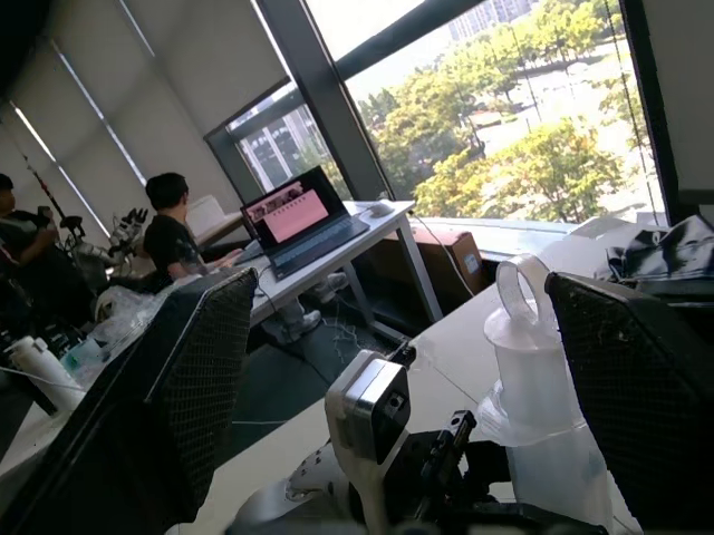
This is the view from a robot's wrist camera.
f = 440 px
Going straight from the surface at (232, 376) to the surface at (442, 387) covers 55.2 cm.
The surface at (156, 487) sits 6.4 cm from the camera.
The picture puts the surface at (436, 362) at a depth of 64.5 cm.
Seen from the camera, the surface at (232, 376) lies at a depth of 8.1 cm.
